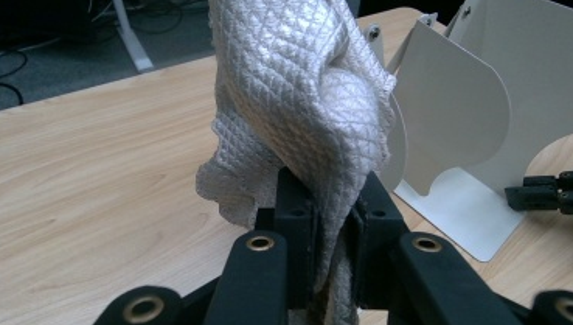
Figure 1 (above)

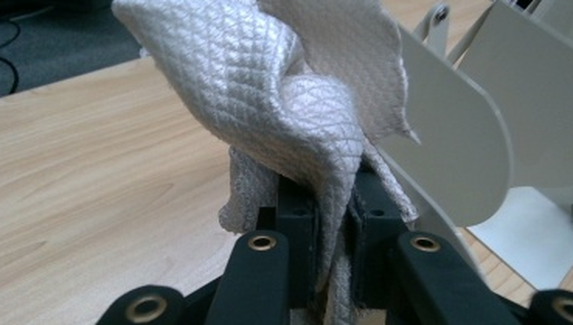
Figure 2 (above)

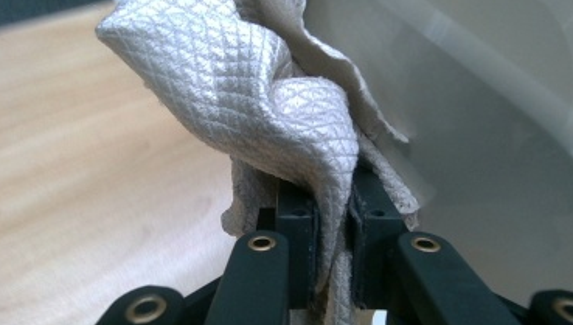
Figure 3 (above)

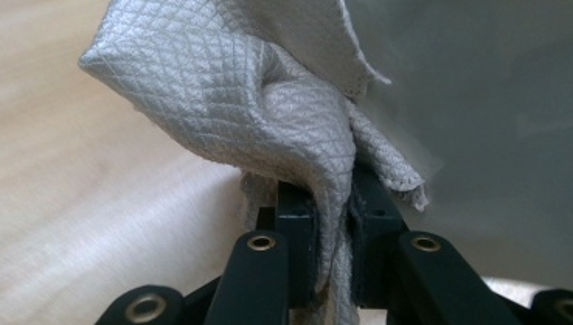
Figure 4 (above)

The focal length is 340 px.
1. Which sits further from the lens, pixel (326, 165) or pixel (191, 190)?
The more distant is pixel (191, 190).
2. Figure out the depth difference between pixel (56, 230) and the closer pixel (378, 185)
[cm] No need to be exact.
About 5 cm further away.
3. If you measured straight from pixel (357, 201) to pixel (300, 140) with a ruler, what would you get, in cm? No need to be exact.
They're about 2 cm apart.
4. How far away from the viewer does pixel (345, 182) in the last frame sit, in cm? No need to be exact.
8 cm.
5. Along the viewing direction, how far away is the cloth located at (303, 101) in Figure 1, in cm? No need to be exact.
Its depth is about 8 cm.
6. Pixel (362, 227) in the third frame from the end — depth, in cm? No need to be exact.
Its depth is about 8 cm.
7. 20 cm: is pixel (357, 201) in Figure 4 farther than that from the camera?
nope
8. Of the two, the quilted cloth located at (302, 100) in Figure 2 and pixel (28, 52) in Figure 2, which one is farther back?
Pixel (28, 52) in Figure 2 is more distant.
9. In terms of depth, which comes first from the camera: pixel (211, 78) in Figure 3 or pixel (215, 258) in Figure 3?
That would be pixel (211, 78) in Figure 3.
